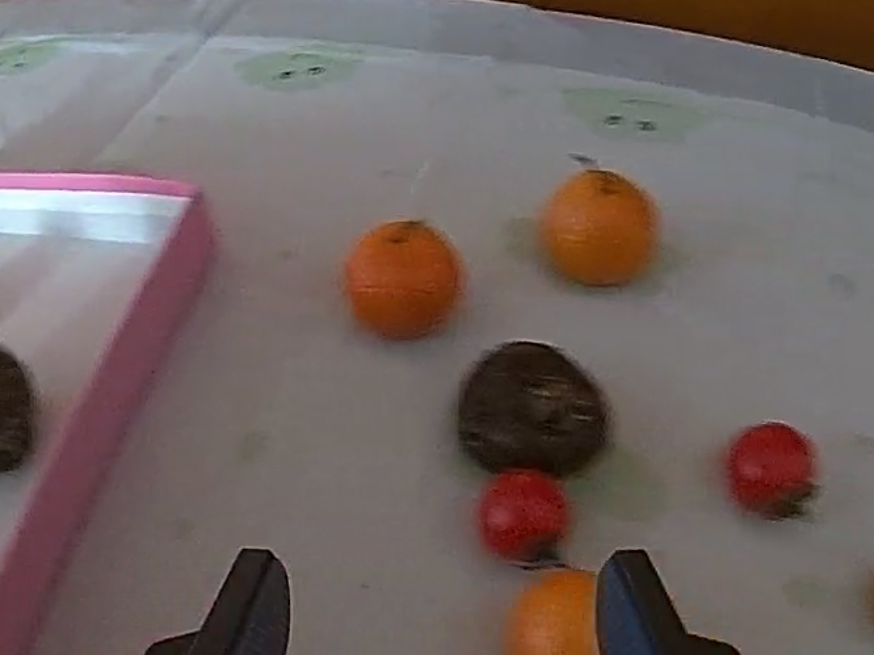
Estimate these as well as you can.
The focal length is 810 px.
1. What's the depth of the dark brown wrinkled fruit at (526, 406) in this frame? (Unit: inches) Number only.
9.1
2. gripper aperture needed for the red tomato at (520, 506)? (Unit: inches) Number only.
1.0
